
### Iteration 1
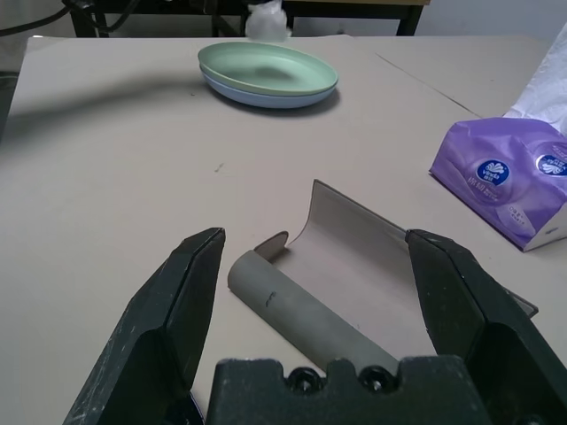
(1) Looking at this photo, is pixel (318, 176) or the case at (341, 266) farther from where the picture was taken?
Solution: pixel (318, 176)

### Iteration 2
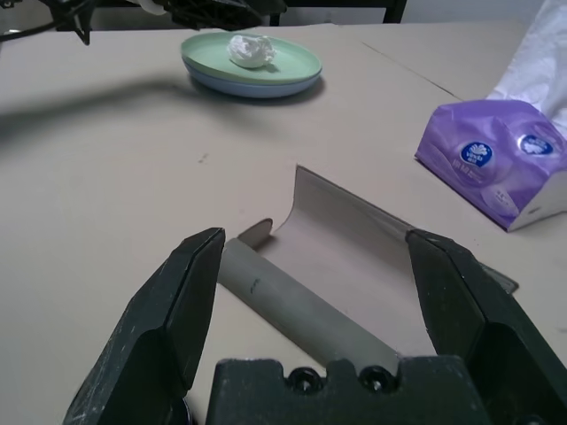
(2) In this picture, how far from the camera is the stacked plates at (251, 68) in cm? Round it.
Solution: around 47 cm
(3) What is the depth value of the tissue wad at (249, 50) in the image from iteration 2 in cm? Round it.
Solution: around 45 cm
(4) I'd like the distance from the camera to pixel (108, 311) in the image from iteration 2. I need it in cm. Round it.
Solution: around 20 cm

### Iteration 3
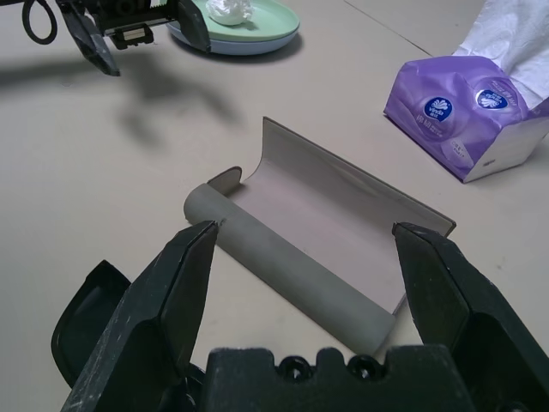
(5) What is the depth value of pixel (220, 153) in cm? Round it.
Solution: around 30 cm
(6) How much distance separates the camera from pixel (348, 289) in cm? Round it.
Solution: around 19 cm
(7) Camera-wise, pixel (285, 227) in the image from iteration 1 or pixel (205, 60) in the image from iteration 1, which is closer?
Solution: pixel (285, 227) in the image from iteration 1
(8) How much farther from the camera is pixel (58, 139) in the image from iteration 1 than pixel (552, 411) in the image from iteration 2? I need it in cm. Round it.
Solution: 27 cm
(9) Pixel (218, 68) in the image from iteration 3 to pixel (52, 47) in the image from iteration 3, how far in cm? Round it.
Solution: around 19 cm
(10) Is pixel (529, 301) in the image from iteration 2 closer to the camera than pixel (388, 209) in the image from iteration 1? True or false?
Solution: true
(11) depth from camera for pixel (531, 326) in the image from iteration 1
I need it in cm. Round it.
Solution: around 8 cm
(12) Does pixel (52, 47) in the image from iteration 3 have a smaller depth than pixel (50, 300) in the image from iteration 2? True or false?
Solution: false
